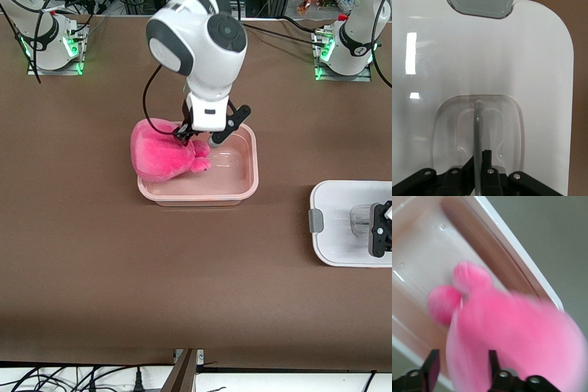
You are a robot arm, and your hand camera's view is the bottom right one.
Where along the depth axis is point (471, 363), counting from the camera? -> Close to 0.174 m.
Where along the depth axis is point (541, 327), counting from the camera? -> Close to 0.197 m.
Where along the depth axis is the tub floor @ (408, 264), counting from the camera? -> Close to 0.353 m.
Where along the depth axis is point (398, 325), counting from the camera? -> Close to 0.301 m.
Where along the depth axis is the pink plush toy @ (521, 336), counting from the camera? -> Close to 0.190 m.
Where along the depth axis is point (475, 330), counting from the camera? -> Close to 0.189 m.
